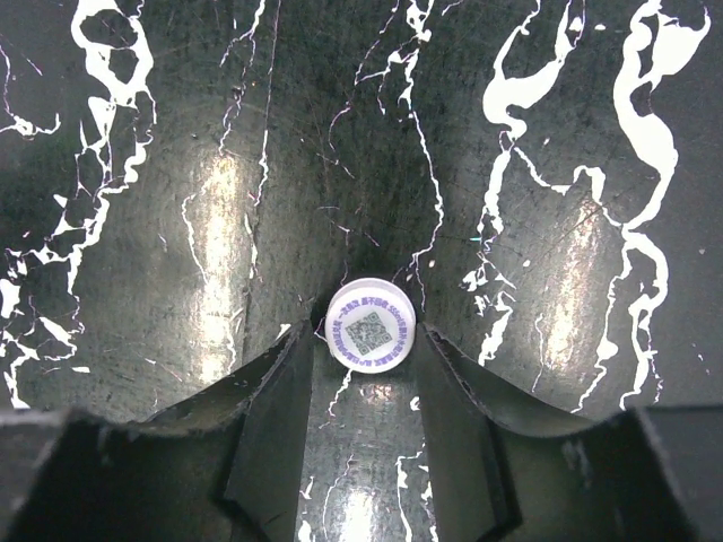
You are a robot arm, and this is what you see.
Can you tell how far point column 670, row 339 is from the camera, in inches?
It's about 6.0 inches away.
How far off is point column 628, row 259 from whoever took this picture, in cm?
Approximately 14.7 centimetres.
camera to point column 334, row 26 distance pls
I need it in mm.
Roughly 135 millimetres from the viewpoint.
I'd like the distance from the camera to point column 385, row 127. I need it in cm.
Somewhere near 14.1 centimetres.
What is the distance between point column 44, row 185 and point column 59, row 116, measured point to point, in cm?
Close to 2.4 centimetres.
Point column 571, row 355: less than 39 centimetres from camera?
Yes.
